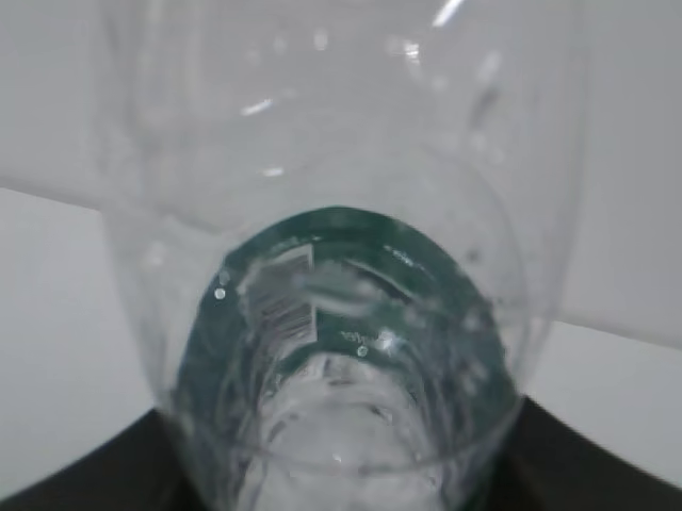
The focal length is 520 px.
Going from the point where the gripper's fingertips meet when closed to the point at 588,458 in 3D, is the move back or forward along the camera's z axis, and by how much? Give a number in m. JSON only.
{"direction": "back", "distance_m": 0.052}

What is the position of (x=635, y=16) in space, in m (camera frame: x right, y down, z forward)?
(0.208, -0.157, 0.376)

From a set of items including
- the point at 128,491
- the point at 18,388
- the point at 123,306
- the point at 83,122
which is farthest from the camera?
the point at 83,122

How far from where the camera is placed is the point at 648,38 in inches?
15.00

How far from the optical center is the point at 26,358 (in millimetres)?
334

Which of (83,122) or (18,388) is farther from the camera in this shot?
(83,122)

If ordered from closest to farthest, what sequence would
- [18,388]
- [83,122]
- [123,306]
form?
[18,388] < [123,306] < [83,122]

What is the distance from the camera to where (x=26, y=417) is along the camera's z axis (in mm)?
296

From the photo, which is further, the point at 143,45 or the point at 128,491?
the point at 143,45

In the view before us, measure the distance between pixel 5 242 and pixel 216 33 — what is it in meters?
0.26

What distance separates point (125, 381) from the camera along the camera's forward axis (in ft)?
1.09

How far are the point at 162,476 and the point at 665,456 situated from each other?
390 mm

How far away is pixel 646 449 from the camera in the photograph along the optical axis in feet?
1.16

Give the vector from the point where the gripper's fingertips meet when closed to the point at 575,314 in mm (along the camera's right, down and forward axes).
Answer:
(224, 50, 384)

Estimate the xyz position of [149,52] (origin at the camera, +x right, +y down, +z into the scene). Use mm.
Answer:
(-129, -123, 351)

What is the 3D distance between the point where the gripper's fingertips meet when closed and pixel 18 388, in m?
0.28

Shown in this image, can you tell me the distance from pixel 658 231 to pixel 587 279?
71 millimetres

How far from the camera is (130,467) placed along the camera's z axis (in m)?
0.07

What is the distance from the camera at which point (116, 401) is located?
31.6 cm

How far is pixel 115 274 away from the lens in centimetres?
42.5

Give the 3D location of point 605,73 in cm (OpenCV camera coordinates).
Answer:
(19.7, -12.2, 39.7)

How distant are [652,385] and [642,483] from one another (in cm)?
42.4

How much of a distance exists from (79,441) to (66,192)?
0.30 metres

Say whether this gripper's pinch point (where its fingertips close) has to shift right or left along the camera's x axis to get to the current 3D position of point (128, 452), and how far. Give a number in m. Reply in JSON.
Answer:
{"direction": "left", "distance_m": 0.028}

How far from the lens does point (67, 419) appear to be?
29.9 centimetres

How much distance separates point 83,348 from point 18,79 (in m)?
0.26
